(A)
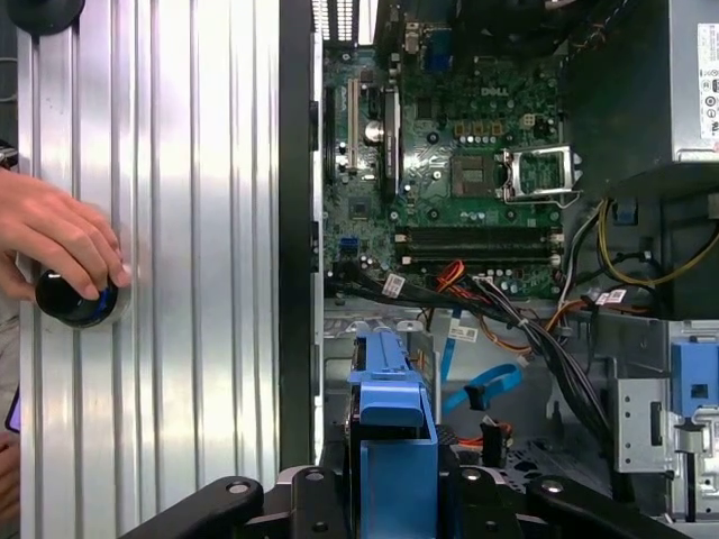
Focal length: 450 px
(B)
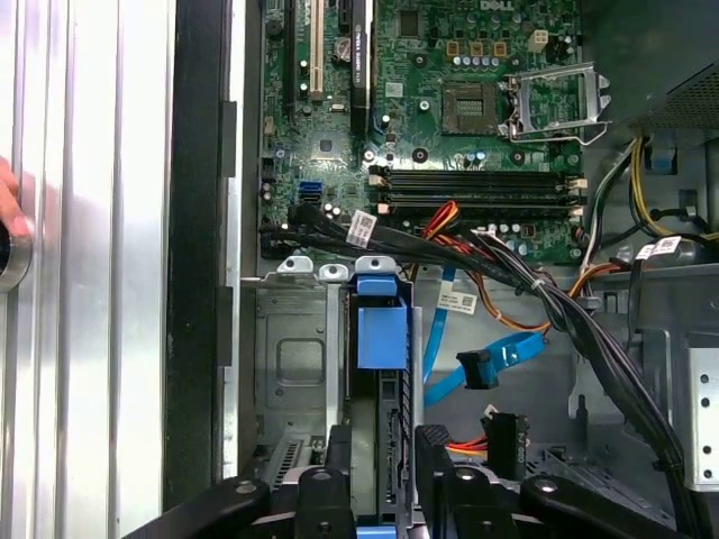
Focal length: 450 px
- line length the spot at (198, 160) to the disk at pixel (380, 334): 10.2 centimetres
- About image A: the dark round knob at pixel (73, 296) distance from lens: 39.3 centimetres
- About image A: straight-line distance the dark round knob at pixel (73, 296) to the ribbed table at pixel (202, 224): 13.0 centimetres
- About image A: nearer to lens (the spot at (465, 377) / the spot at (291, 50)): the spot at (291, 50)
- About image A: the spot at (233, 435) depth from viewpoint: 44.5 centimetres
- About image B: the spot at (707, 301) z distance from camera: 22.1 centimetres
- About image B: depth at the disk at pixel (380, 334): 19.1 centimetres
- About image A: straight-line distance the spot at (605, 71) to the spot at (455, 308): 23.9 centimetres
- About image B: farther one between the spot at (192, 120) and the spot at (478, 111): the spot at (478, 111)
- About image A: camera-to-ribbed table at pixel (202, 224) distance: 44.7 centimetres
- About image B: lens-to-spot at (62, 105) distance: 35.1 centimetres
